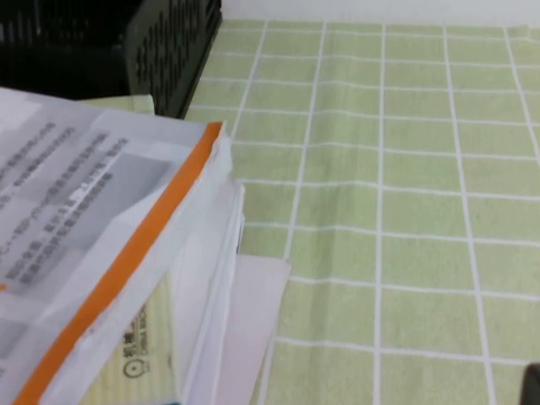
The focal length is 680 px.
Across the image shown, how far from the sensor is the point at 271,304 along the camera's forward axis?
1.055 ft

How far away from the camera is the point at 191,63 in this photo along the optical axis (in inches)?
18.79

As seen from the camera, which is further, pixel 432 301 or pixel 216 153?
pixel 432 301

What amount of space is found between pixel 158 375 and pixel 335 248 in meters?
0.172

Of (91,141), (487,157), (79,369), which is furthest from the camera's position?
(487,157)

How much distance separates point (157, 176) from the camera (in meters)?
0.229

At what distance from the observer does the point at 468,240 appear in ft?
1.181

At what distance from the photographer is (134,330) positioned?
206mm

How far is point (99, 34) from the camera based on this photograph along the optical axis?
1.766 ft

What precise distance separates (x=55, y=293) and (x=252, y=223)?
190 millimetres

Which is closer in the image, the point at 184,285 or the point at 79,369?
the point at 79,369

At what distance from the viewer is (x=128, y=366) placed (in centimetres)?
20.0

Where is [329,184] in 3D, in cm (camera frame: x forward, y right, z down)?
(40.1, 3.5, -1.1)

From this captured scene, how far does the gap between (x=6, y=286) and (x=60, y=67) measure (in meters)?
0.164

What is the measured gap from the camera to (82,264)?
198 mm

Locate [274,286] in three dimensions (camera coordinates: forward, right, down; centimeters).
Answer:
(33.1, 0.2, 4.1)

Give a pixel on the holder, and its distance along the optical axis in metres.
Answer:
(173, 25), 0.422 metres
